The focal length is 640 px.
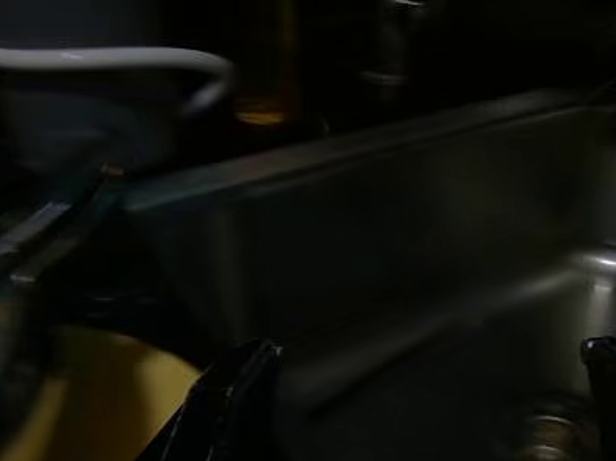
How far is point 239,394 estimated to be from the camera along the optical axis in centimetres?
8.8

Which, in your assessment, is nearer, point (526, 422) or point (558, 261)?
point (526, 422)

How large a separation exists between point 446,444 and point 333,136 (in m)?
0.26

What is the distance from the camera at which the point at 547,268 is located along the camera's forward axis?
24.72 inches

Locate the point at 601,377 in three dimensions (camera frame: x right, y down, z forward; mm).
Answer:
(48, 24, 98)

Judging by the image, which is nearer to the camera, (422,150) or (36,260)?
(36,260)

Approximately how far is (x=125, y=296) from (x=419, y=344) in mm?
327

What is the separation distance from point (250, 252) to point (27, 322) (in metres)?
0.30

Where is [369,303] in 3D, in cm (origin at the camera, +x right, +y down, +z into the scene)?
(5.4, 6.3, 54.8)

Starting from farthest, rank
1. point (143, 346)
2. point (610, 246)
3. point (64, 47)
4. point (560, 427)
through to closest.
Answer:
point (610, 246) > point (560, 427) > point (64, 47) > point (143, 346)

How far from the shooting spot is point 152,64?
0.40 meters

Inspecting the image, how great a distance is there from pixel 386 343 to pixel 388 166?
0.517 feet

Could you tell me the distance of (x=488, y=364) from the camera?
54.8 centimetres

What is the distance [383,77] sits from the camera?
549 millimetres

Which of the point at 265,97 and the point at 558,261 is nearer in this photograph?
the point at 265,97

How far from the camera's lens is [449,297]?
58.8 centimetres

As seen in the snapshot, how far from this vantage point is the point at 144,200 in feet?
1.41

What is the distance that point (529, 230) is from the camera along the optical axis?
1.974 feet

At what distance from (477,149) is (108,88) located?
296 millimetres

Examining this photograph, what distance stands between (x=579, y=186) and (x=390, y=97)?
21.4 cm

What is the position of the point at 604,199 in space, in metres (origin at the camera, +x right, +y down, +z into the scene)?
(0.294, -0.033, 0.607)

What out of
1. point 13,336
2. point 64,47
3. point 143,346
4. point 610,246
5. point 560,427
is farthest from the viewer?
point 610,246

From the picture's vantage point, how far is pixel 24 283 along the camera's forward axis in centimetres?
17.3
